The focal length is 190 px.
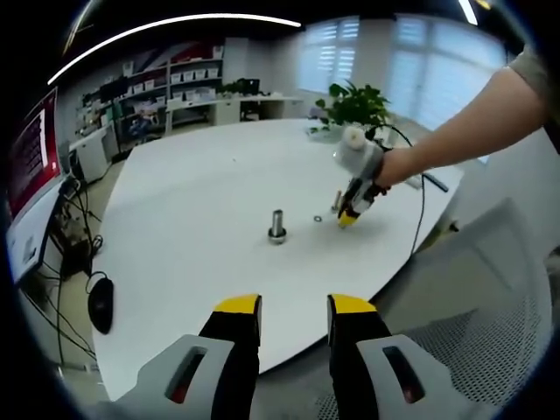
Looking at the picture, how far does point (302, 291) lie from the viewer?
28.5cm

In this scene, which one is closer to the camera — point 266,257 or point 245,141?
point 266,257

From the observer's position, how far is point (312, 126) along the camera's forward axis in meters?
1.163

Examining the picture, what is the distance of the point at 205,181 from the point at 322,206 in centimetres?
35.0

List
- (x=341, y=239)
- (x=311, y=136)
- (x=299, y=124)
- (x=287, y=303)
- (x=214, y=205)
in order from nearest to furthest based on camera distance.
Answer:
(x=287, y=303) → (x=341, y=239) → (x=214, y=205) → (x=311, y=136) → (x=299, y=124)

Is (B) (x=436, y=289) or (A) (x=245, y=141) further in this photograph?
(A) (x=245, y=141)

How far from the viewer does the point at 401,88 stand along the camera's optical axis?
1811 mm

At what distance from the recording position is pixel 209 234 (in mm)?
357

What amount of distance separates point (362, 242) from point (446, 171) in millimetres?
1216

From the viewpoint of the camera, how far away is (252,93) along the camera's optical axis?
3.179 m

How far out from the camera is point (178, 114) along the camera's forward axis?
3.637 meters

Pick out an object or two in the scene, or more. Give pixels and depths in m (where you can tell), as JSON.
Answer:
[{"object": "bare forearm", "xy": [464, 131]}, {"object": "white table", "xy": [201, 174], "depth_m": 0.537}]

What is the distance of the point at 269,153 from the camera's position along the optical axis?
70.5 cm

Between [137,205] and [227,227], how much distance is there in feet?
1.014

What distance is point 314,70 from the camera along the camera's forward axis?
2951 millimetres

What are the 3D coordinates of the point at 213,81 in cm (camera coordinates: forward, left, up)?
(377.4, 215.3, 358.6)

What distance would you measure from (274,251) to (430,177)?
895mm

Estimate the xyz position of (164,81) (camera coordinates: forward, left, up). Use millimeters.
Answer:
(3030, 3353, 3447)
